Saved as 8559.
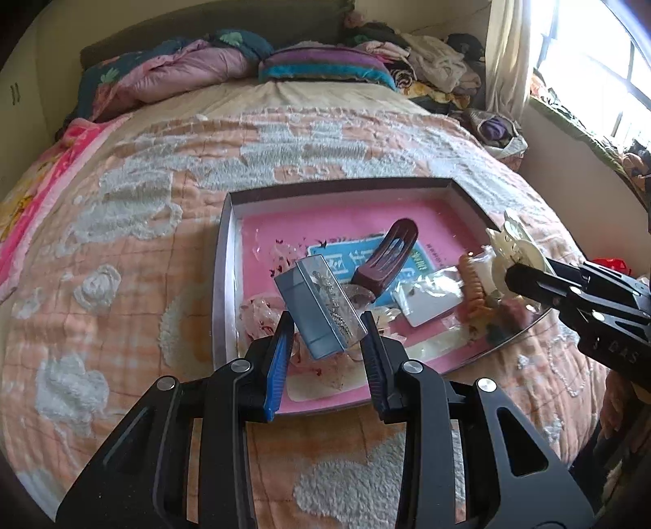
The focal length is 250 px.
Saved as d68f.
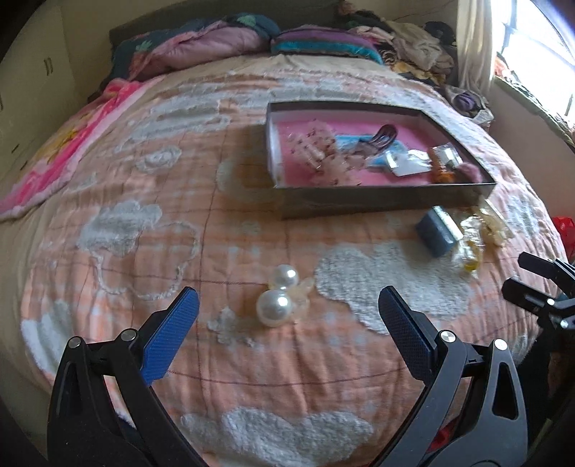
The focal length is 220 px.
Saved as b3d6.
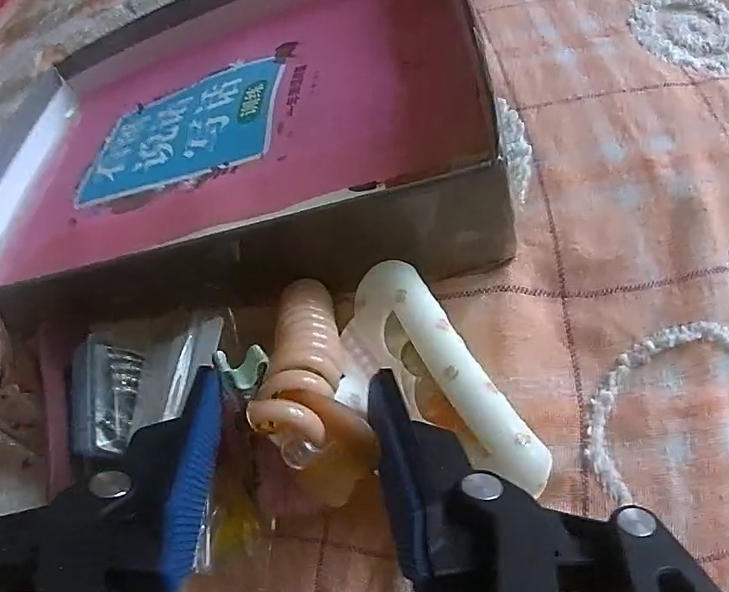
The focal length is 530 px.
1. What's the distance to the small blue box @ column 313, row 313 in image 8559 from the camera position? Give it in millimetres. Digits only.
101
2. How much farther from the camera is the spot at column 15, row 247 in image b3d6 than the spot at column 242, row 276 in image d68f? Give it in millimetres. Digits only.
89
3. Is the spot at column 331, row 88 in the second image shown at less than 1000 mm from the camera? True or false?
True
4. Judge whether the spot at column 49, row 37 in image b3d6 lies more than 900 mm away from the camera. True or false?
False
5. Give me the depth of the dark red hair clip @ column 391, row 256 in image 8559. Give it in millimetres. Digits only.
240
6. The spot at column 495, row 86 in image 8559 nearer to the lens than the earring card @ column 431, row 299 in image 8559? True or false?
False
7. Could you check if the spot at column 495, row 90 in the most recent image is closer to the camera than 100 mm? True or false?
False
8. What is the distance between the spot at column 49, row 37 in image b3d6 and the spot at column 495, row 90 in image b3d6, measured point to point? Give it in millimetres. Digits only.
546
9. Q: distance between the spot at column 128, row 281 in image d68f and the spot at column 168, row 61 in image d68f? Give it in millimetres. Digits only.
1254
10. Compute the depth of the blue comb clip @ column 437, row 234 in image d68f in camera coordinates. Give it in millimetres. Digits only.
179
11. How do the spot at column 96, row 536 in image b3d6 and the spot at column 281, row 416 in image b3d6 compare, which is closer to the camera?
spot at column 96, row 536 in image b3d6
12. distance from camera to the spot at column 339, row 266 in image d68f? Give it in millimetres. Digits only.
182
